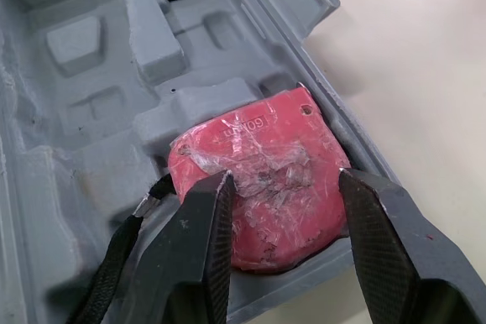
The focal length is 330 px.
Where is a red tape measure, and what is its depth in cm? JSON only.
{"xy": [262, 179], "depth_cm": 10.4}
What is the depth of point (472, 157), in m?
0.125
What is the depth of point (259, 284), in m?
0.097
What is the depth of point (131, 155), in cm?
12.9
